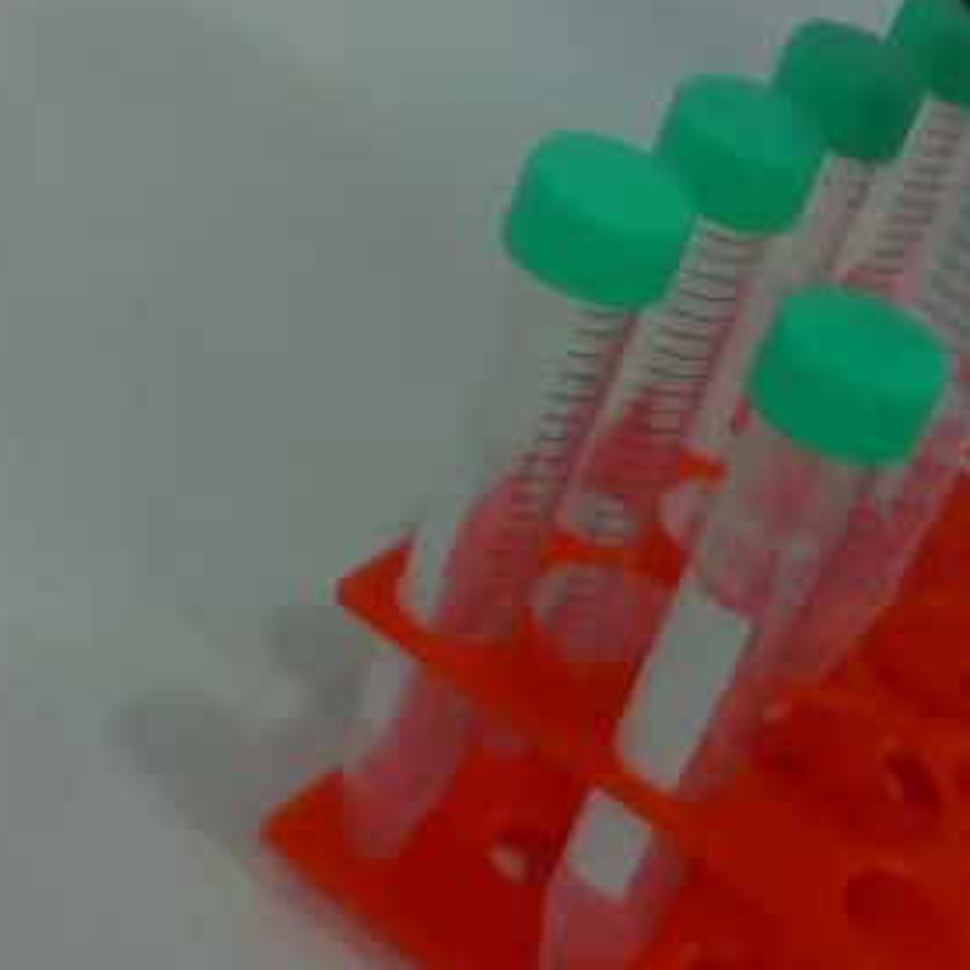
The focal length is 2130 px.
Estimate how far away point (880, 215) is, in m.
0.328
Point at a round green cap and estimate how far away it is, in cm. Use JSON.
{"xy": [845, 78], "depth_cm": 29.1}
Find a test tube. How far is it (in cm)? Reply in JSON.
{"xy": [597, 218], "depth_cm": 23.4}
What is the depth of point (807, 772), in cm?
29.6
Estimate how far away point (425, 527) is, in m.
0.270
